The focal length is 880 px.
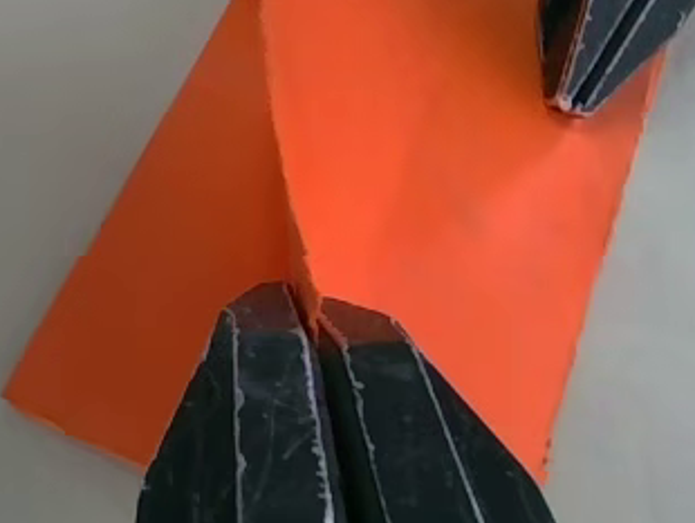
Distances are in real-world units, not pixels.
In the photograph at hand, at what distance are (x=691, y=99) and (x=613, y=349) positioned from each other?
0.055m

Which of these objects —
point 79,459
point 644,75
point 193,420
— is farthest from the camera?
point 644,75

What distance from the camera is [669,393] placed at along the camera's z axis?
0.147m

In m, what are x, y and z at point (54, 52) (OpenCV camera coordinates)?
(-0.050, -0.035, 0.143)

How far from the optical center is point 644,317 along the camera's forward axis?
0.151 m

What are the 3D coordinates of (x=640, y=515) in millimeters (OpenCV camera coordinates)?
(43, 38, 139)

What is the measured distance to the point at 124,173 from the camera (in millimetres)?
138

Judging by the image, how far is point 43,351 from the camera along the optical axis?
0.125 meters

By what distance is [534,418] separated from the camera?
12.6 centimetres

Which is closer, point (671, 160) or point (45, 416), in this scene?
point (45, 416)

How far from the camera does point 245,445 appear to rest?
0.065 metres

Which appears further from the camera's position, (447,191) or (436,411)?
(447,191)

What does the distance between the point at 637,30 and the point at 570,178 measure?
2.5 cm

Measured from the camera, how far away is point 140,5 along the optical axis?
5.93 inches

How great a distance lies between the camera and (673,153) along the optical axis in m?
0.165

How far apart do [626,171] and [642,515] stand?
0.183ft

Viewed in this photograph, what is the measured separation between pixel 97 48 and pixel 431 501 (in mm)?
109

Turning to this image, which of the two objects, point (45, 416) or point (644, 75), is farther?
point (644, 75)

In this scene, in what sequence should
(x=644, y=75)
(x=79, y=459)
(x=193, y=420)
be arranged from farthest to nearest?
(x=644, y=75), (x=79, y=459), (x=193, y=420)

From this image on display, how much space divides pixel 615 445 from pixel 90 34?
10.8 cm

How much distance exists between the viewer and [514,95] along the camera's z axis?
14.6 cm

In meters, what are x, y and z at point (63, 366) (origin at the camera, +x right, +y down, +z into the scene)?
(-0.041, 0.015, 0.123)

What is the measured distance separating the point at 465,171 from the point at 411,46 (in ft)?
0.079
